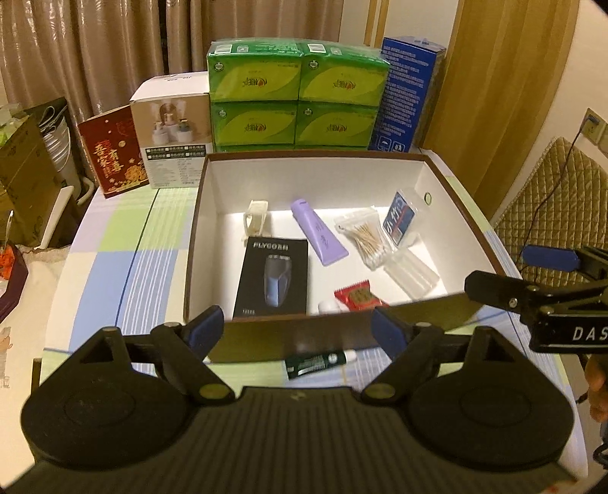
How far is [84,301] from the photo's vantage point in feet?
1.068

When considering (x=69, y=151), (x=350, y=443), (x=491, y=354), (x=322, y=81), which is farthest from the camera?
(x=69, y=151)

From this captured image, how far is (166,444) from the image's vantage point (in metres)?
0.041

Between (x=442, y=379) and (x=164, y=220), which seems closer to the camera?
(x=442, y=379)

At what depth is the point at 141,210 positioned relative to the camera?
17.85 inches

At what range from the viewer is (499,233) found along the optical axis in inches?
33.17

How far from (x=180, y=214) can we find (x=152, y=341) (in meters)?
0.411

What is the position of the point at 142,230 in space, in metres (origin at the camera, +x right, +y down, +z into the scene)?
(-0.261, -0.021, 0.424)

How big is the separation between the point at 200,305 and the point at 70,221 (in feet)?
4.209

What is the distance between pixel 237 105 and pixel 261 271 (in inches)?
9.96

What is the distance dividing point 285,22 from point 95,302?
1.212m

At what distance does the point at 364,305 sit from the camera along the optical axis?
34.5 cm

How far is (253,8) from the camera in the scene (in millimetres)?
881

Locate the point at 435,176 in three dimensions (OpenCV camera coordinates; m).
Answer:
(0.215, -0.104, 0.401)

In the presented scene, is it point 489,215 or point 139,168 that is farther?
point 489,215

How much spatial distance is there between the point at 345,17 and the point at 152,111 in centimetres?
97.4

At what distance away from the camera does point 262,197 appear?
444mm

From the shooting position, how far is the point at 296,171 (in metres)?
0.412

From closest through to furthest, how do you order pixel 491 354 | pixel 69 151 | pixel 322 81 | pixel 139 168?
pixel 491 354 → pixel 322 81 → pixel 139 168 → pixel 69 151

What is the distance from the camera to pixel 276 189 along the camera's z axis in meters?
0.435

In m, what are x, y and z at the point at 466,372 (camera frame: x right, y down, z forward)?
(0.045, 0.035, 0.061)

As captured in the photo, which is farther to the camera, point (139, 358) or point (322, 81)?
point (322, 81)

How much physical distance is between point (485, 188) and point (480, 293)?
2.683 feet
